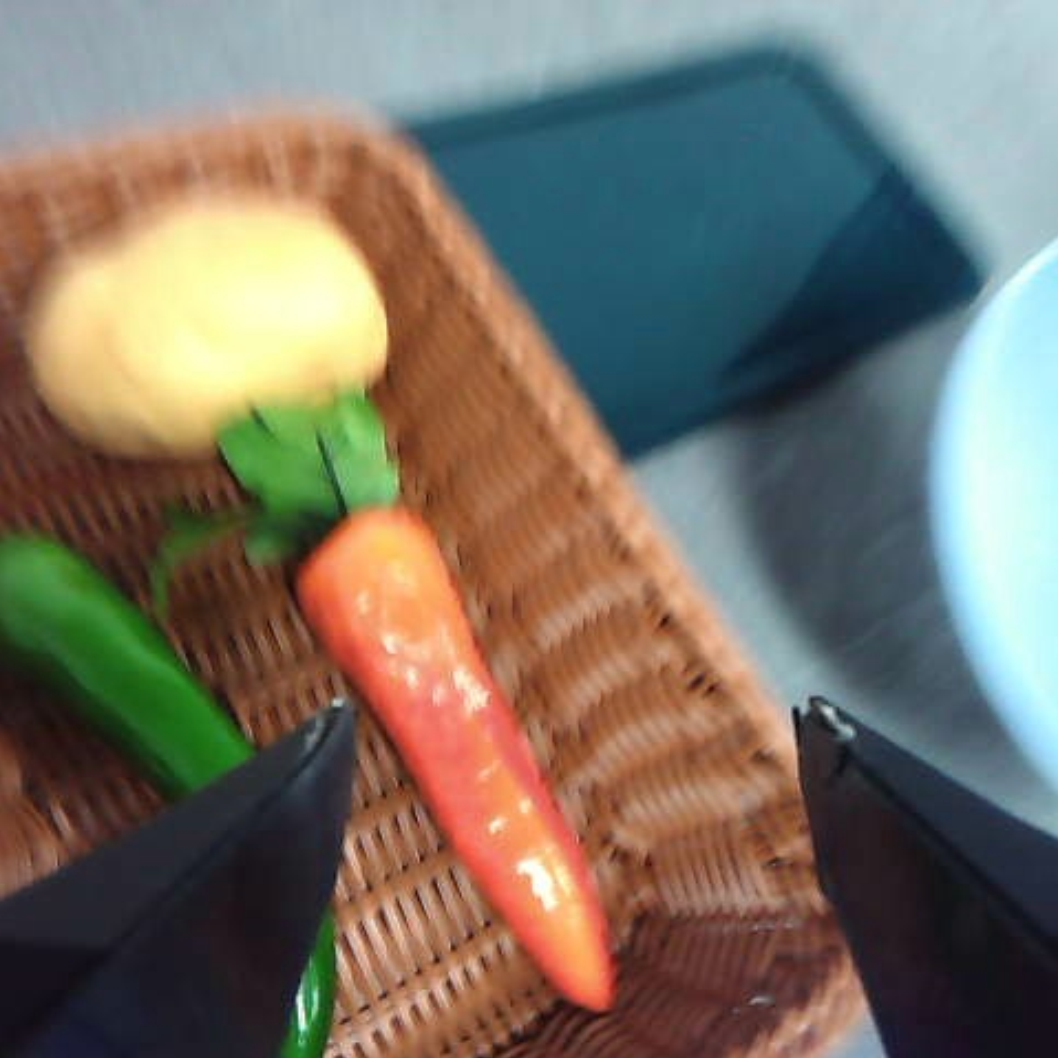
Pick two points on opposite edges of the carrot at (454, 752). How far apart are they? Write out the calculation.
Actual span ≈ 13.8 cm
Endpoints: (344, 522), (573, 1002)
Span in pixels = √((573 − 344)² + (1002 − 522)²) = 532 px
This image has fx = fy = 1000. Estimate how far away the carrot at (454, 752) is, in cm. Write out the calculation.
Depth = focal length × actual span ÷ span in pixels = 1000 × 13.8 ÷ 532 = 25.9 cm
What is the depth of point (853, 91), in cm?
49.8
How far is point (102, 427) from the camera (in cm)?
26.2
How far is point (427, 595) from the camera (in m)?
0.263
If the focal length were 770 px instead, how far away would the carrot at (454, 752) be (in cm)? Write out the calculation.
Depth = focal length × actual span ÷ span in pixels = 770 × 13.8 ÷ 532 = 20.0 cm
